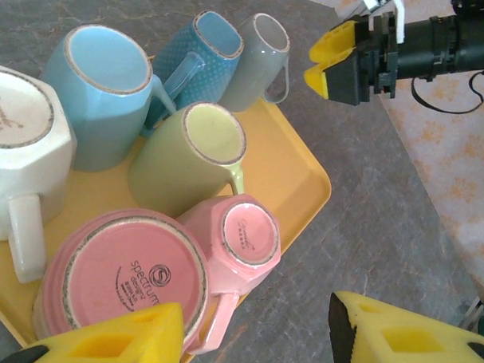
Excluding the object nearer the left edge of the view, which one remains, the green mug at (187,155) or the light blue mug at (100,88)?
the green mug
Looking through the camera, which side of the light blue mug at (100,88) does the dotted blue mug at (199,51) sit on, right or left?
right
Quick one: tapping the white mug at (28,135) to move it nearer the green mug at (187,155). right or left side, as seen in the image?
left
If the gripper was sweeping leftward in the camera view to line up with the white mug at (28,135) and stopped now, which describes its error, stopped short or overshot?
stopped short
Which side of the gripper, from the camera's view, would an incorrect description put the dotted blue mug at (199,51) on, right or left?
right
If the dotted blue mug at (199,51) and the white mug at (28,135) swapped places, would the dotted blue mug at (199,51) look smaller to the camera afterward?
no
